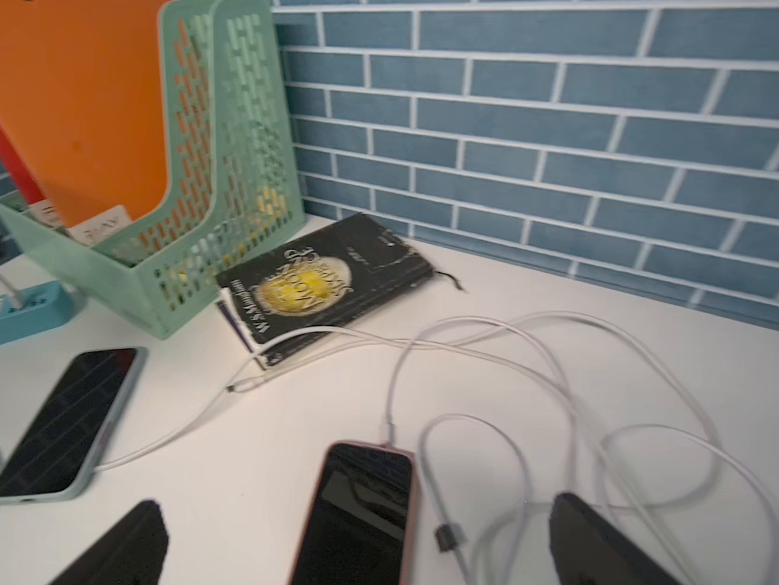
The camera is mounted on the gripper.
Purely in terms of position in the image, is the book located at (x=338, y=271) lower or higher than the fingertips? In the image, the book located at (x=338, y=271) appears higher than the fingertips.
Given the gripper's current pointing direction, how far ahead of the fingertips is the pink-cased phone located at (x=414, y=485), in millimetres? 147 millimetres in the pointing direction.
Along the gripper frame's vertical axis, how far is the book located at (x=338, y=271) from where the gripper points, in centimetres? The gripper's vertical error to the book located at (x=338, y=271), expressed in its own frame, is 11.3 centimetres down.
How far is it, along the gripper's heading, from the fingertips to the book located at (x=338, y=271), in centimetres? 36.7 centimetres.
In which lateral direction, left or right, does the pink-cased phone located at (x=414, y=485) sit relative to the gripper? That's right.
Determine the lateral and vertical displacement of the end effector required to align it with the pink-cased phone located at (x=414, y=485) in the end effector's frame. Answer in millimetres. The gripper should go 50 millimetres right and 175 millimetres down.
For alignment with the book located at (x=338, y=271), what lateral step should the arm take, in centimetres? Probably 1.2 centimetres left.
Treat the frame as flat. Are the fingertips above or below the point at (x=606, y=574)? In the frame, the fingertips are above the point at (x=606, y=574).
